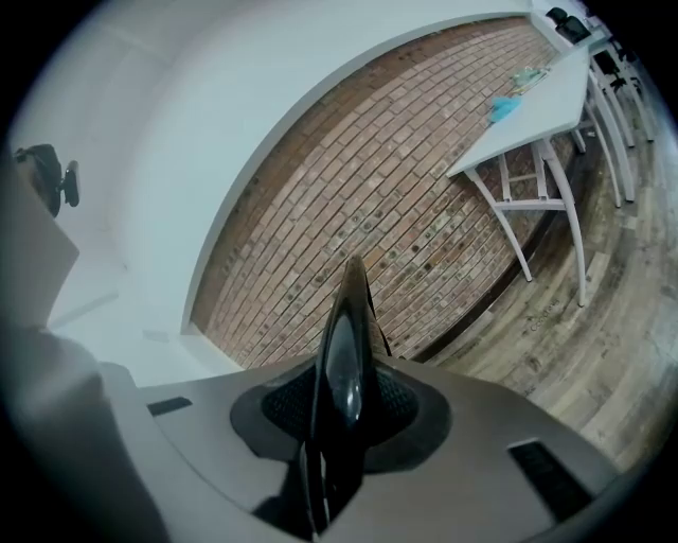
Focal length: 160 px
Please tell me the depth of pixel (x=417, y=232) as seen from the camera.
67.2 centimeters
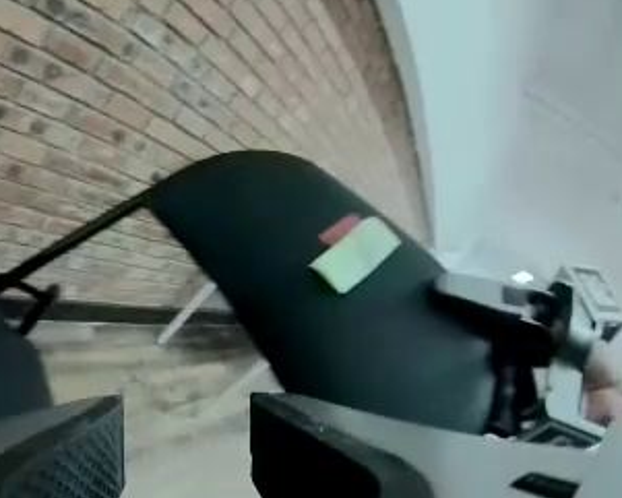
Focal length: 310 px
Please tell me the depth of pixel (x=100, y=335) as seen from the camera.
87.3 centimeters
